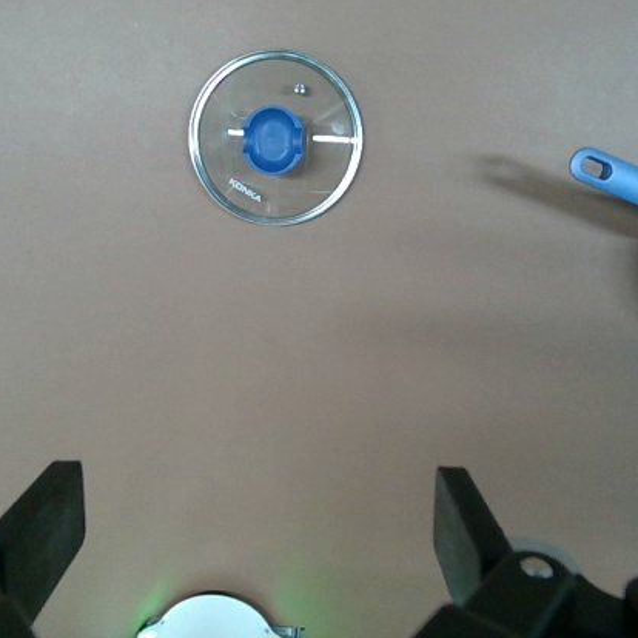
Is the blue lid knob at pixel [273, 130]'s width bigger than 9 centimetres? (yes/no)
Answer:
no
